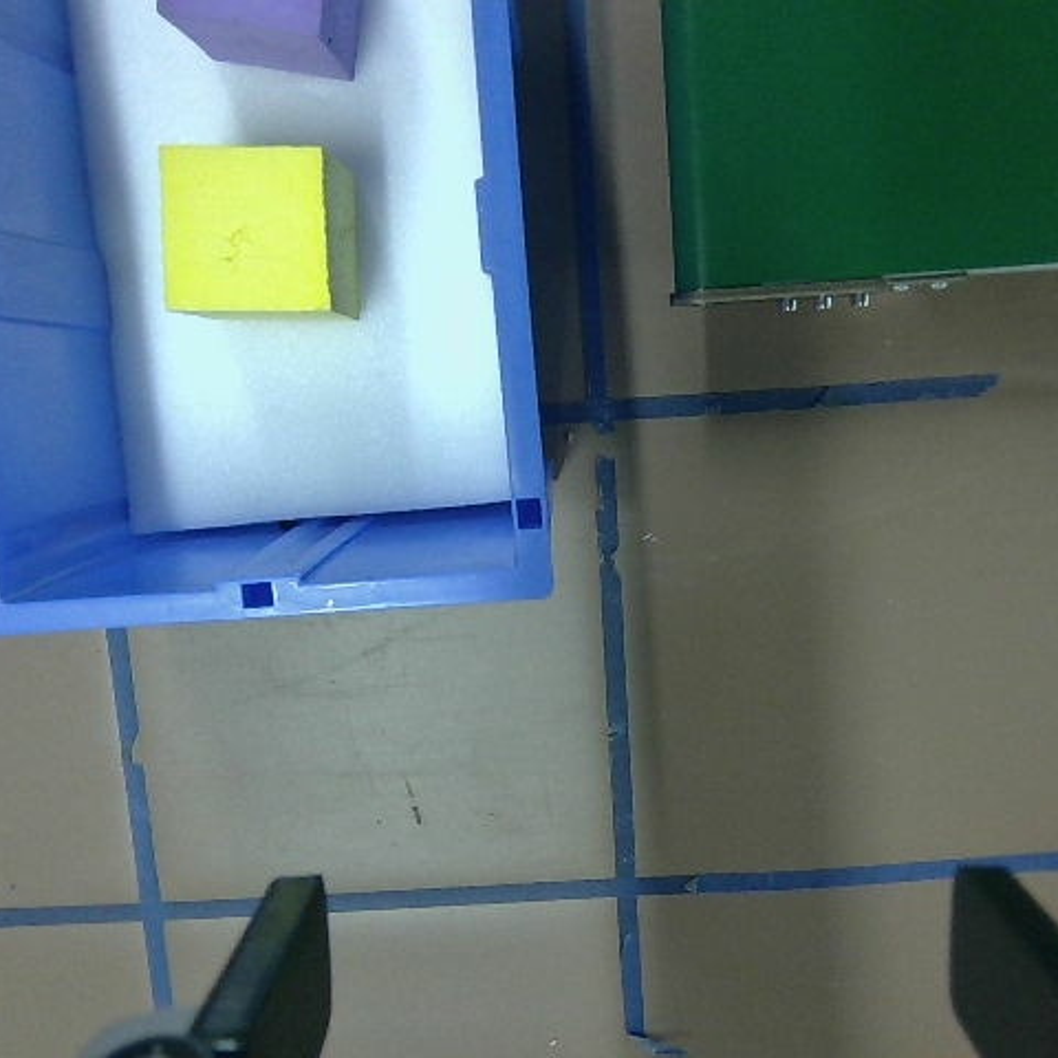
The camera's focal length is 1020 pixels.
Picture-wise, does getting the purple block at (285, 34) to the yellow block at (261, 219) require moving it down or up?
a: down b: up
a: down
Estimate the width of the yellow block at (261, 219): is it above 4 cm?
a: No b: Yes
b: Yes
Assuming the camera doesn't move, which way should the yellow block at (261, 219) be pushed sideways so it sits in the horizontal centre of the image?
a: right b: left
a: right
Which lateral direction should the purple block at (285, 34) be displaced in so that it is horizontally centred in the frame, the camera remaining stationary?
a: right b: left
a: right
